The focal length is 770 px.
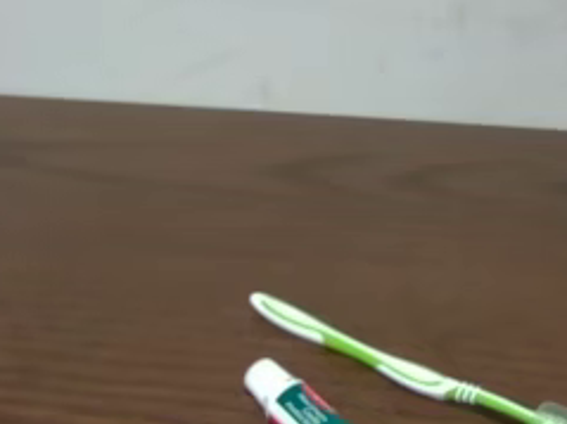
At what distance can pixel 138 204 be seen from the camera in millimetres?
497

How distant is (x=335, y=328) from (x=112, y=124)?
0.283 m

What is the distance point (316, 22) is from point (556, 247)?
0.250m

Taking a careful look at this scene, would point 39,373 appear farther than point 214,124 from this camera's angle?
No

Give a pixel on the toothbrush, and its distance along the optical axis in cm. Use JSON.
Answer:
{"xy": [430, 377], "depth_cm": 34.3}

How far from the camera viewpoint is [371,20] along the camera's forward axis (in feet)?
1.886

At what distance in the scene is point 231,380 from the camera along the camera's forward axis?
35.9 cm

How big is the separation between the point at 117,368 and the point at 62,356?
0.027 metres

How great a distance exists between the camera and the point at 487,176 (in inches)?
21.00

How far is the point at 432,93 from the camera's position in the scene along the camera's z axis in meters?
0.600

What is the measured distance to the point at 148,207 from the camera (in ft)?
1.621

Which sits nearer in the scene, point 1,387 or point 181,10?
point 1,387

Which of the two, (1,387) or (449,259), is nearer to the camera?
(1,387)

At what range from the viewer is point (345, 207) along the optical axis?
1.625 feet

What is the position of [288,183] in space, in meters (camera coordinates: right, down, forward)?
(0.005, -0.019, 0.520)

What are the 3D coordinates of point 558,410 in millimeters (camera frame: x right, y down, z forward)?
(118, 86, 315)

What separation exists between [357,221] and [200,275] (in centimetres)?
10.7

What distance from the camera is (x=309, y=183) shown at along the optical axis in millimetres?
520
